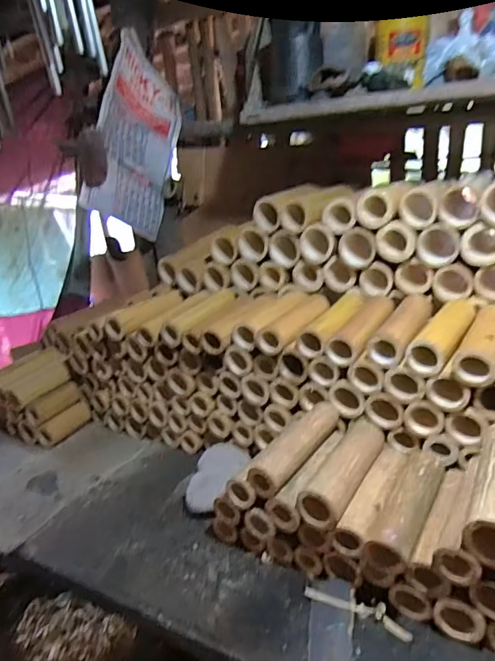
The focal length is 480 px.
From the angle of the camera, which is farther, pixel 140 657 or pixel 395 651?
pixel 140 657

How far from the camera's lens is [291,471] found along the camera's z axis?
2.105 feet

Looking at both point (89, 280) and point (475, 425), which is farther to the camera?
point (89, 280)

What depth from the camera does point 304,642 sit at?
0.554 meters

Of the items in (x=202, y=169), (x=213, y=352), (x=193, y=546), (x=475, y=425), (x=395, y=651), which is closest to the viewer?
(x=395, y=651)

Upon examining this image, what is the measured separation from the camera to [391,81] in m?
0.776

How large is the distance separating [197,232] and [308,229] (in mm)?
530

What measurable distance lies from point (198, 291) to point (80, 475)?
440 mm

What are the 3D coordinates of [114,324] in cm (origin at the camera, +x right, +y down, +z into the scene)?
(-25.7, -1.2, 92.0)

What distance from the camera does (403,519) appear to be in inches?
22.17

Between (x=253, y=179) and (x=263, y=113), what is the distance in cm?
39.2

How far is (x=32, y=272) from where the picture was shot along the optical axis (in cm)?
148.1

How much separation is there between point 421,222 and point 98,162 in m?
0.496

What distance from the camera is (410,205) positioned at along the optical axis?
0.760 metres

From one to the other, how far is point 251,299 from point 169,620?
0.573m

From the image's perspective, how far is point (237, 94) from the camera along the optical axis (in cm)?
122.5

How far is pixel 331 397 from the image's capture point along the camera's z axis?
73.8 centimetres

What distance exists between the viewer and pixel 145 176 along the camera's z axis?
119.5 cm

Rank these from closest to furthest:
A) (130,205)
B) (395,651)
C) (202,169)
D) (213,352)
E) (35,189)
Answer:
1. (395,651)
2. (213,352)
3. (130,205)
4. (202,169)
5. (35,189)

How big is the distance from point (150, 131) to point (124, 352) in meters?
0.592

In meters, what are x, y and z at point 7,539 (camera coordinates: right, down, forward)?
(-0.397, 0.344, 0.785)

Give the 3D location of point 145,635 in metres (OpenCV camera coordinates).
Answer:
(-0.211, 0.633, 0.989)

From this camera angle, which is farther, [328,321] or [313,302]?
[313,302]
